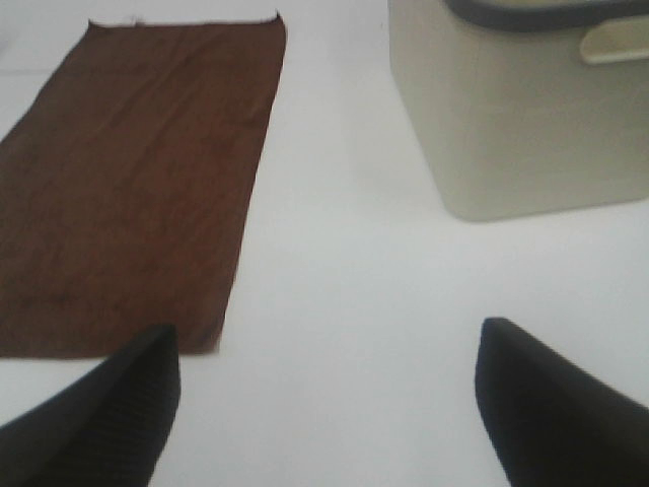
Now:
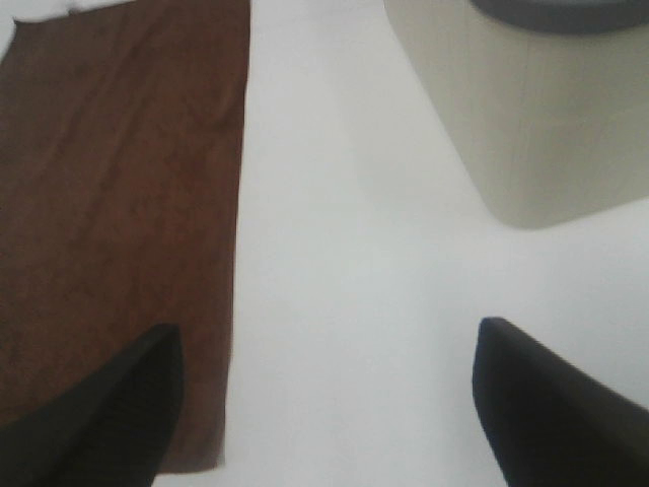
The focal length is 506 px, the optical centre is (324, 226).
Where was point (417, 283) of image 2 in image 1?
[382, 244]
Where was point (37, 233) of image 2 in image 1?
[87, 179]
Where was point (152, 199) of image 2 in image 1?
[185, 169]
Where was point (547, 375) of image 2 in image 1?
on the gripper
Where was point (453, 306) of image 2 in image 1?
[407, 261]
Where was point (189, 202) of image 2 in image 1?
[214, 174]
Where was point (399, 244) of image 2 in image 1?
[372, 219]
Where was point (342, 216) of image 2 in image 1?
[332, 197]
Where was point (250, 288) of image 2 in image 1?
[254, 234]
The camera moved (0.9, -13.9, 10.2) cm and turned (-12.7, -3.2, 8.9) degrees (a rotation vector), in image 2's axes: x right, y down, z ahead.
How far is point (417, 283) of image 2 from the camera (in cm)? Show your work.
In image 1: (382, 244)
Lens distortion: small
Without the rotation = (382, 244) rotated by (12.7, 3.2, -8.9) degrees = (406, 119)
Parallax in y = 119 - 283 = -164 px
Pixels from centre = 119 - 226 = -107 px
Depth = (focal length * move down - pixels from centre * move ahead) / parallax = (506 * (-13.9) - (-107) * 10.2) / (-164) = (-7033.4 - (-1091.4)) / (-164) = -5942 / (-164) = 36.2 cm
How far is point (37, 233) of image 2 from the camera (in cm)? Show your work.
In image 1: (87, 179)
Lens distortion: small
Without the rotation = (87, 179) rotated by (12.7, 3.2, -8.9) degrees = (99, 101)
Parallax in y = 101 - 233 = -132 px
Pixels from centre = 101 - 226 = -125 px
Depth = (focal length * move down - pixels from centre * move ahead) / parallax = (506 * (-13.9) - (-125) * 10.2) / (-132) = (-7033.4 - (-1275)) / (-132) = -5758.4 / (-132) = 43.6 cm
